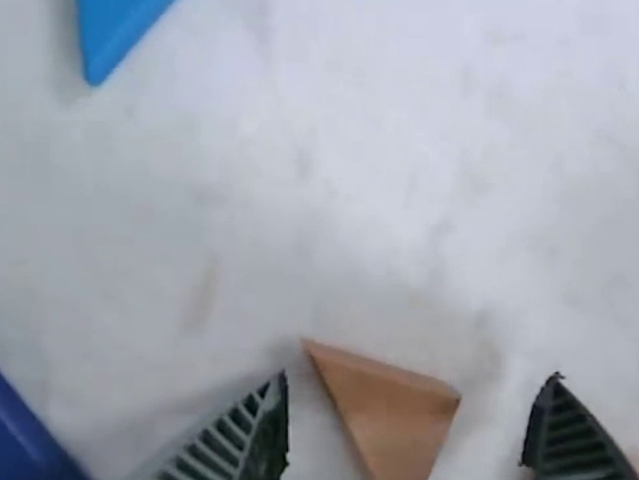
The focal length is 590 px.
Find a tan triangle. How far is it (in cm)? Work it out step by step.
Pixel: (397, 412)
Opposite edges: (353, 439), (452, 390)
Size in the image = sqrt((452 - 353)^2 + (439 - 390)^2) = 110 px
True size ≈ 2.3 cm
Depth = focal length * true size / size in the image = 590 * 2.3 / 110 = 12.3 cm
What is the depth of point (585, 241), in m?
0.127
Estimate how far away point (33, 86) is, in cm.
10.1
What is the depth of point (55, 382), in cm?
11.1
